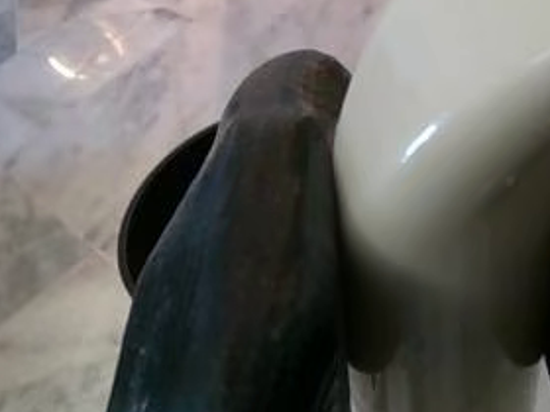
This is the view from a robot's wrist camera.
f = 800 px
Is the spot at pixel x=122, y=236 less than 44 centimeters out from the lens? Reply YES or NO.
Answer: NO
Check if the spot at pixel x=293, y=26 is closer to camera than the spot at pixel x=531, y=238. Reply YES or NO.
Answer: NO
Tell me by how much the spot at pixel x=32, y=236 is farther from the camera than the spot at pixel x=356, y=195. Answer in centimetres. Roughly is fine. Digits only.
Answer: 123
More than 200 centimeters between the camera and the spot at pixel x=85, y=252? Reply YES or NO.
Answer: NO
What's the depth of the spot at pixel x=535, y=307 in this frame? Answer in centimetres. Roughly is fine. Digits only.
Answer: 7
